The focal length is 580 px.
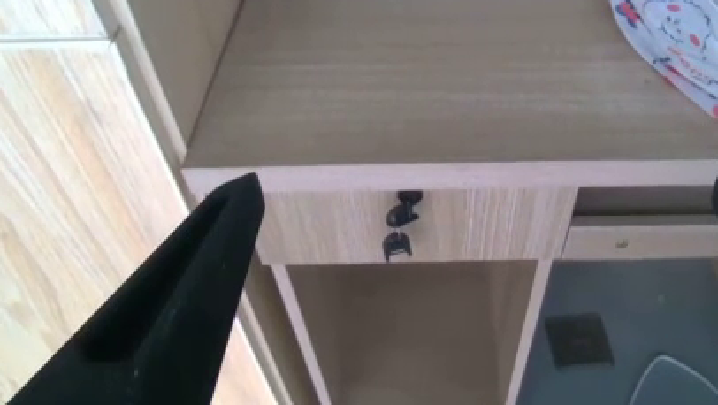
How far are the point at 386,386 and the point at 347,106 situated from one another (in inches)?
22.54

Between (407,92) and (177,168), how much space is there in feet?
0.653

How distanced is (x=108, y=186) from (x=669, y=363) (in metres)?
0.996

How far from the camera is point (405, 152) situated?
18.14 inches

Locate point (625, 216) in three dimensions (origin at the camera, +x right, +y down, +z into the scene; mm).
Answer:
(250, 14, 519)

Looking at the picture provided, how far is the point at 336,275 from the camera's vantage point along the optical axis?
93.8cm

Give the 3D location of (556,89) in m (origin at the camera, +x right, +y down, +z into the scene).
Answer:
(0.176, -0.100, 0.501)

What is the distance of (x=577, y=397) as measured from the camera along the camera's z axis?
1011mm

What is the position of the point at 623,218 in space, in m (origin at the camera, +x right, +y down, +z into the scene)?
(0.247, 0.015, 0.517)

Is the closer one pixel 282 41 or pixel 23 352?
pixel 282 41

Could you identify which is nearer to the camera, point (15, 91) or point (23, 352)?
point (15, 91)

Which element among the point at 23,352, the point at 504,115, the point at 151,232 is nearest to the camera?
the point at 504,115

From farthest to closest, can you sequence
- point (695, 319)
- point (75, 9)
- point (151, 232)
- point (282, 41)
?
point (695, 319) → point (282, 41) → point (151, 232) → point (75, 9)

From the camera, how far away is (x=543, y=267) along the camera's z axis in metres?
0.585

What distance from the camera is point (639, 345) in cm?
105.0

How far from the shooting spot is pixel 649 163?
435 millimetres

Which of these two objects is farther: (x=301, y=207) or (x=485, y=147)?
(x=301, y=207)

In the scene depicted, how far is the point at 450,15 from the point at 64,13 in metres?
0.350

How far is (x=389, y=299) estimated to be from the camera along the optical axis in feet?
3.368

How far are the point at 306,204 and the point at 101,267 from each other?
21.0 cm

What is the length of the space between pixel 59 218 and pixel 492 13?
1.447 ft

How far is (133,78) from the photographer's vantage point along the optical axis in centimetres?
41.6

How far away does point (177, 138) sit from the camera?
0.469m
